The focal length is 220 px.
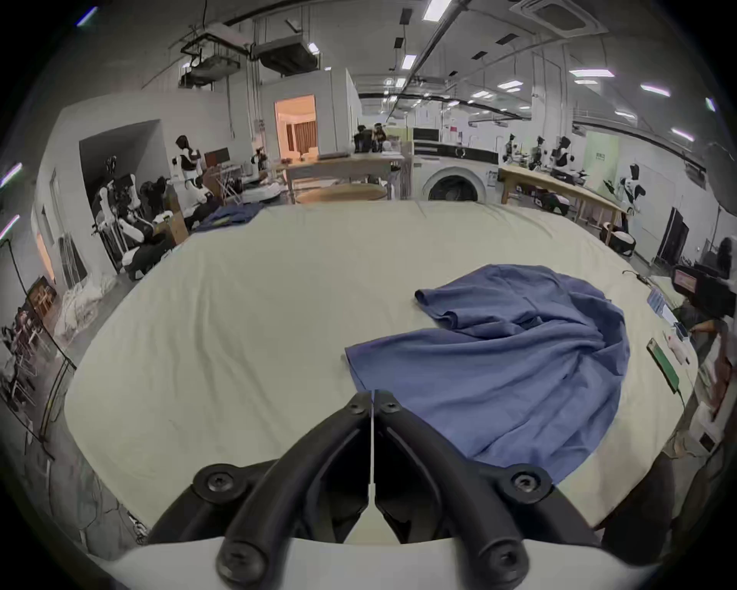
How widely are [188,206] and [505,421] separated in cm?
414.7

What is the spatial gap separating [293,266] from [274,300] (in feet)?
0.380

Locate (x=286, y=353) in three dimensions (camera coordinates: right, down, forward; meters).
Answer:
(-0.116, 0.082, 0.287)

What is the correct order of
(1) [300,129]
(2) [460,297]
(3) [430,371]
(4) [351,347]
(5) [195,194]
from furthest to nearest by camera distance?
(1) [300,129] → (5) [195,194] → (2) [460,297] → (4) [351,347] → (3) [430,371]

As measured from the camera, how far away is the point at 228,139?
12.624 ft

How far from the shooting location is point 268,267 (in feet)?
1.534

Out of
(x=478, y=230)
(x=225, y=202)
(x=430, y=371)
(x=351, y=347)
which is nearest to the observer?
(x=430, y=371)

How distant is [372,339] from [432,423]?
0.143 metres

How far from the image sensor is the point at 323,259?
1.595 ft

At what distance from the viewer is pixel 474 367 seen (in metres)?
0.252

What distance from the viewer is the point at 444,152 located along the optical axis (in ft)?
3.527

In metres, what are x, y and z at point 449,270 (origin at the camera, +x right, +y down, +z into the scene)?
(0.171, -0.053, 0.441)

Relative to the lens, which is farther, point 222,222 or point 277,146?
point 277,146

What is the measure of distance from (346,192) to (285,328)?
1.613 m

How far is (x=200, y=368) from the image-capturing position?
0.256 metres

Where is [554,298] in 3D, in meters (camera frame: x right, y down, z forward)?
(0.360, 0.005, 0.326)

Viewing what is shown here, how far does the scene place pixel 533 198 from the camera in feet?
11.371

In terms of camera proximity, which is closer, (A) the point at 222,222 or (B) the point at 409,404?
(B) the point at 409,404

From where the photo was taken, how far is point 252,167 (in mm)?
2747

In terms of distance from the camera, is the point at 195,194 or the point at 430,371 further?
the point at 195,194

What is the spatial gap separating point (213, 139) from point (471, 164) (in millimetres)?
5617

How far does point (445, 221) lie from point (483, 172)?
33.02 inches

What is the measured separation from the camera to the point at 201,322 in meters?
0.329
